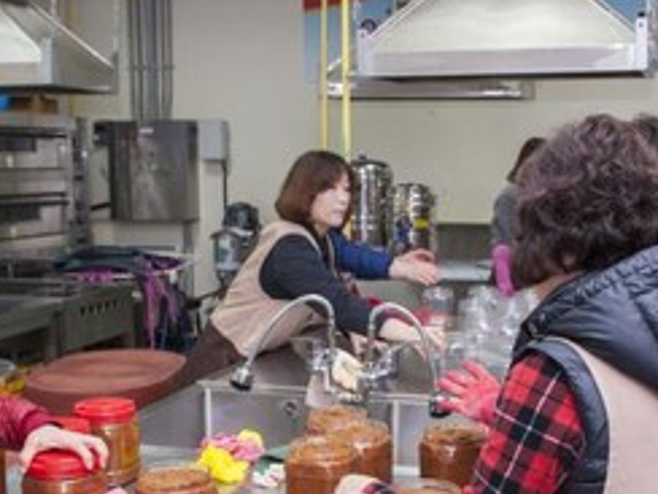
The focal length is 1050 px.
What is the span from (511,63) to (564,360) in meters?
2.43

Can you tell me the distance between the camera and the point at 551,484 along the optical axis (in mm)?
1373

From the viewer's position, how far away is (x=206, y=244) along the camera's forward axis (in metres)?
8.43

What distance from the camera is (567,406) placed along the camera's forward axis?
4.46 feet

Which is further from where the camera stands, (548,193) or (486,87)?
(486,87)

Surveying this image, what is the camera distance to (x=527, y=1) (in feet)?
12.5

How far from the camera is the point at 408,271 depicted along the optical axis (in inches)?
174

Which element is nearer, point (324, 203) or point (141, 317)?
point (324, 203)

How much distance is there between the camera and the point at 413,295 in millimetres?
5667

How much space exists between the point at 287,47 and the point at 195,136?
3.21 feet

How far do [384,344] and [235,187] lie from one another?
17.6ft

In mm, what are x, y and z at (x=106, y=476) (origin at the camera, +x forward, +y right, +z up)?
(2029, -424, -441)

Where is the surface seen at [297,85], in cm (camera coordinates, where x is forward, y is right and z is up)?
(813, -23, 123)

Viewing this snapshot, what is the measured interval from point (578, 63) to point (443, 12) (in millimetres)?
582

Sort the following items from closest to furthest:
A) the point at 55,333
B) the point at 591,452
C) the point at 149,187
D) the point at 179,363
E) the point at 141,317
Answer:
1. the point at 591,452
2. the point at 179,363
3. the point at 55,333
4. the point at 141,317
5. the point at 149,187

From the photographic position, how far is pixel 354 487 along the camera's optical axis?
1.68 metres

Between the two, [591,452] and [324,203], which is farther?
[324,203]

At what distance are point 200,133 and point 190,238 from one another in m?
0.86

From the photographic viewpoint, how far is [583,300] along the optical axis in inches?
54.1

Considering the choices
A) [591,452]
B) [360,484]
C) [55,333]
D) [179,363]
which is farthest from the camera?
[55,333]

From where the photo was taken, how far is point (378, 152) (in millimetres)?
7919

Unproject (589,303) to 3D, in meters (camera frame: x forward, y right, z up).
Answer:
(1.37, 0.35, -0.08)

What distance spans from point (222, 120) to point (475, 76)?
470 centimetres
